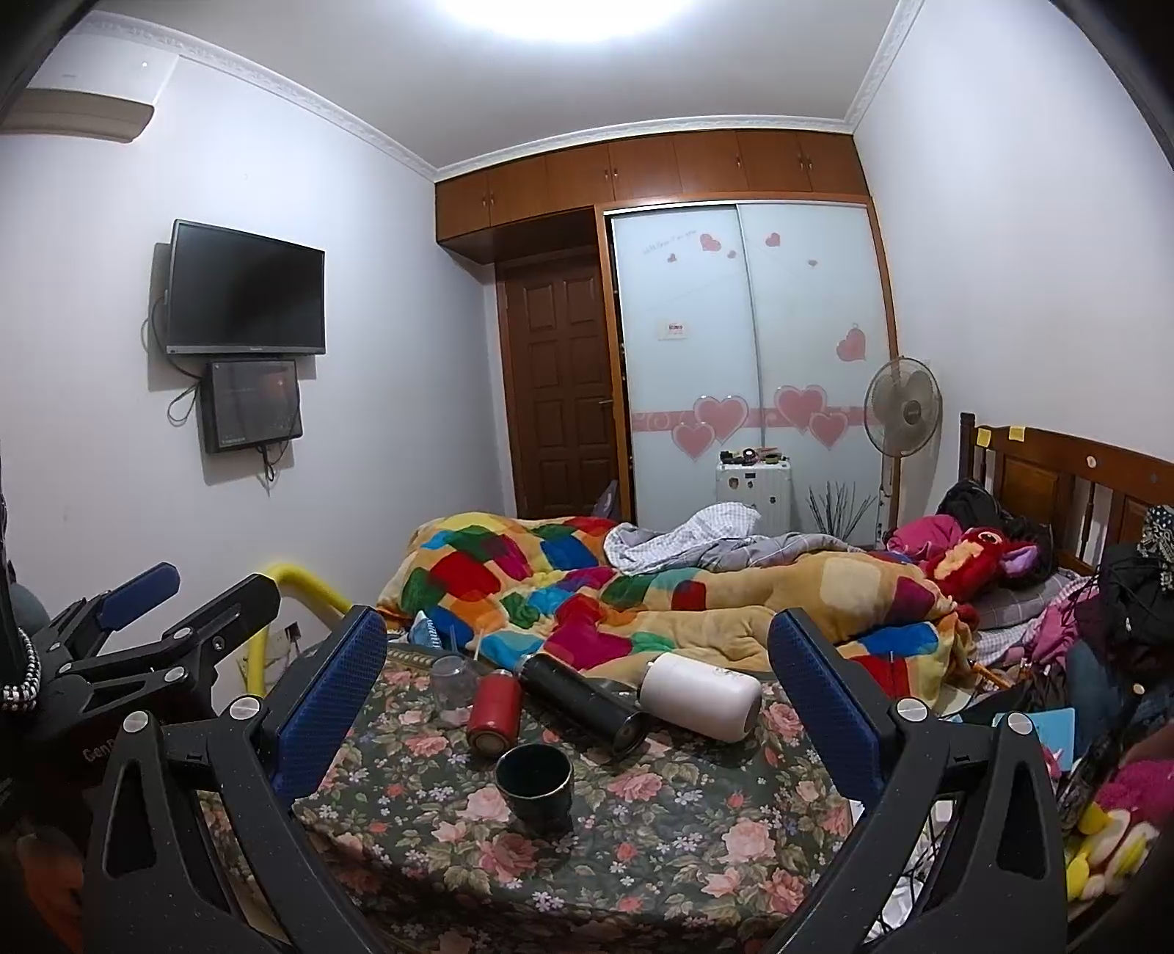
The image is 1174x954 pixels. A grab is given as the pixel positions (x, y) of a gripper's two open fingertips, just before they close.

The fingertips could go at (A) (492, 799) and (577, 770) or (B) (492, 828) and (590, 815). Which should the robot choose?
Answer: A

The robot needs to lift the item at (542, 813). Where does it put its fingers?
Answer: [[492, 795], [583, 776]]

